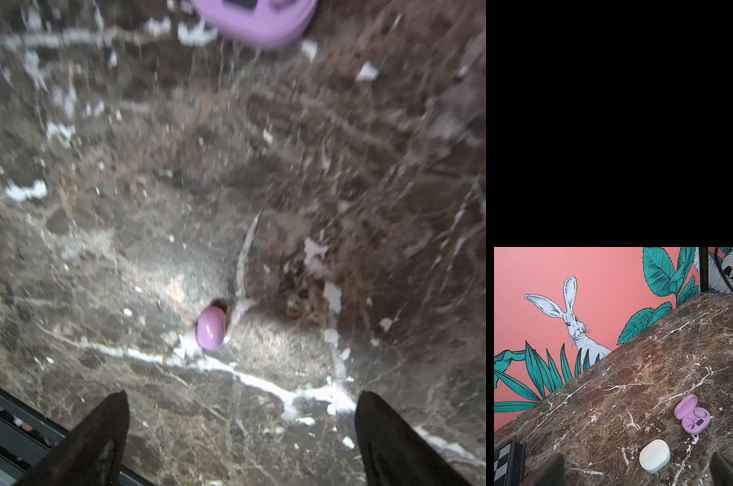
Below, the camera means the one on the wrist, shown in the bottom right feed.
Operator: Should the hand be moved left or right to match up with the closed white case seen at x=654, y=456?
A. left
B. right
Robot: B
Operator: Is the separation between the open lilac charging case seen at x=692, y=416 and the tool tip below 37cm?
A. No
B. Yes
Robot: B
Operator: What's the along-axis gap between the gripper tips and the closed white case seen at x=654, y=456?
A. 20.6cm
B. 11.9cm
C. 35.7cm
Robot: B
